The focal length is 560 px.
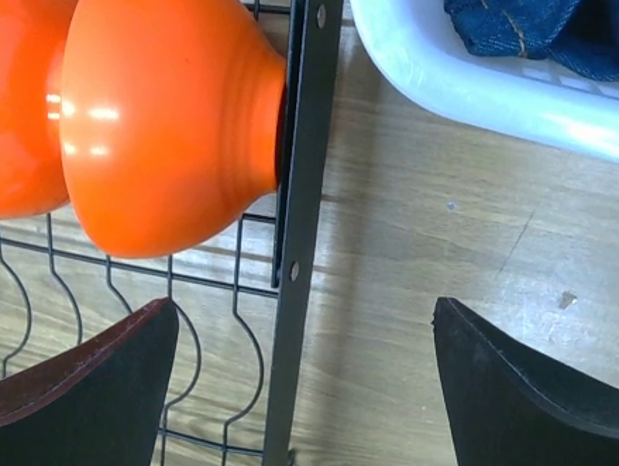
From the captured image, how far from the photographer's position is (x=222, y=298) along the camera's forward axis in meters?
0.297

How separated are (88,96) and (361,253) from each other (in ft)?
0.490

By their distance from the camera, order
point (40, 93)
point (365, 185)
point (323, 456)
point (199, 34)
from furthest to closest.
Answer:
point (323, 456)
point (365, 185)
point (40, 93)
point (199, 34)

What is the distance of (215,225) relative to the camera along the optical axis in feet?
0.640

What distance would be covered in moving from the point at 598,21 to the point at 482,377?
0.349ft

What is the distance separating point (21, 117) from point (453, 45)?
142mm

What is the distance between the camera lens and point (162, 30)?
0.164 meters

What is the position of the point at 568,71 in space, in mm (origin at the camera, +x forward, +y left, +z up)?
(154, -73, 46)

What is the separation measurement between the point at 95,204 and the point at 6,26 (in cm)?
7.1

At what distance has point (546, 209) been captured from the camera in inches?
9.41

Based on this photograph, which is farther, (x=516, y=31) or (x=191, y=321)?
(x=191, y=321)

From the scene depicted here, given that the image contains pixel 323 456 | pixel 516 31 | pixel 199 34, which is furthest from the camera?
pixel 323 456

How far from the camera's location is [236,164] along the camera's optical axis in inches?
7.21

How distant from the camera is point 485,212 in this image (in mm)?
247

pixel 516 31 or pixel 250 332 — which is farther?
pixel 250 332

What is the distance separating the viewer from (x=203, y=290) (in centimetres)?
29.9

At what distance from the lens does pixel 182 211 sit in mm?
181

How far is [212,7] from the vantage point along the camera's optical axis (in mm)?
177

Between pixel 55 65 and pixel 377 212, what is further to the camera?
pixel 377 212

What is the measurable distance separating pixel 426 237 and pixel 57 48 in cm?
16.9

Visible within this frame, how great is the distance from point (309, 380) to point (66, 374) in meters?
0.212

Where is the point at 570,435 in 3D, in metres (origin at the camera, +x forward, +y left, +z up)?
(0.065, -0.031, -0.024)

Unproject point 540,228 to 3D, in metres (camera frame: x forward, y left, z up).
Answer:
(0.241, -0.102, 0.002)
